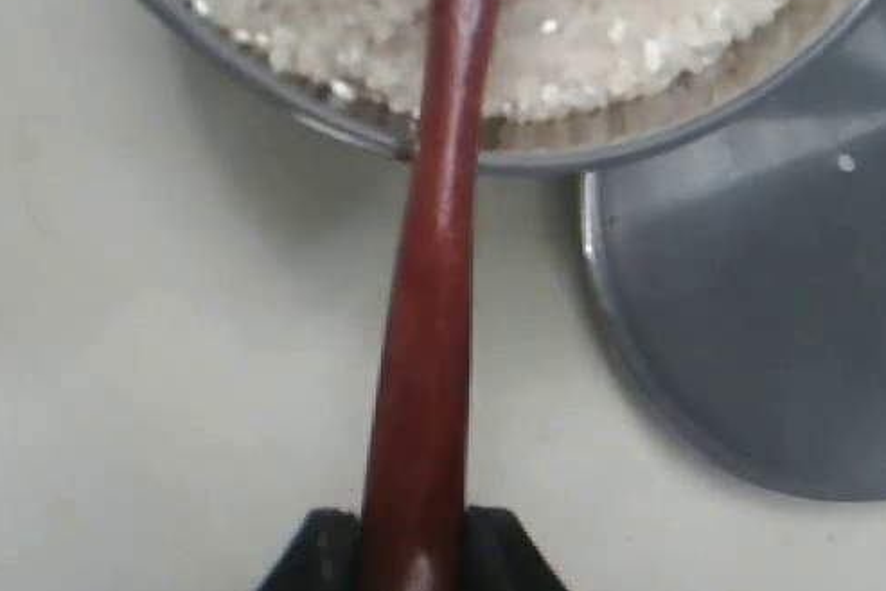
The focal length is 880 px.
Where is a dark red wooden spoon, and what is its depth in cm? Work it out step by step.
Location: (414, 485)
Edges: (387, 334), (469, 341)
Size in the image = √((469 - 387)² + (341 - 334)²) = 82 px
Physical size ≈ 1.0 cm
Distance = focal length · physical size / size in the image = 880 · 1.0 / 82 = 10.7 cm
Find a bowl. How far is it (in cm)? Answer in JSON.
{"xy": [633, 130], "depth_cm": 12.7}
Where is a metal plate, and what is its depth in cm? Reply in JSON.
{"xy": [793, 266], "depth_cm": 21.9}
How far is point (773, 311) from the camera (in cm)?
22.1
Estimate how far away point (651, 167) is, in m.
0.20
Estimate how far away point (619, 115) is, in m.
0.13
